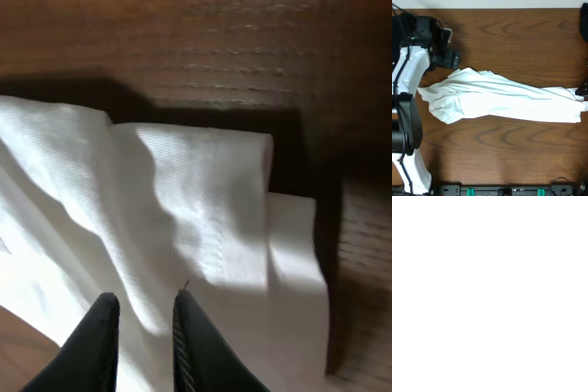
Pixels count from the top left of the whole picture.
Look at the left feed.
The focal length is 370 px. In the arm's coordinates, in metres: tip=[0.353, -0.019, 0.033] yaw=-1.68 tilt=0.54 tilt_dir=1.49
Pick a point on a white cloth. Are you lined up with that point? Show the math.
White cloth: at (71, 186)
Going straight down, the gripper lands at: (201, 250)
Gap right in the picture ≈ -0.051 m
Gap up in the picture ≈ 0.013 m
Picture right, in the arm's axes = (cos(yaw), sin(yaw)) = (cos(-1.68), sin(-1.68)) = (-0.109, -0.994)
Picture up, in the arm's axes = (-sin(yaw), cos(yaw)) = (0.994, -0.109)
Move = gap right · picture right + gap up · picture up = -0.051 · (-0.109, -0.994) + 0.013 · (0.994, -0.109) = (0.018, 0.049) m
Goal = tip + move = (0.353, -0.019) + (0.018, 0.049) = (0.371, 0.030) m
Length of the move = √(0.018² + 0.049²) = 0.052 m
Lined up (within 0.02 m)? 0.052 ≥ 0.02, so no
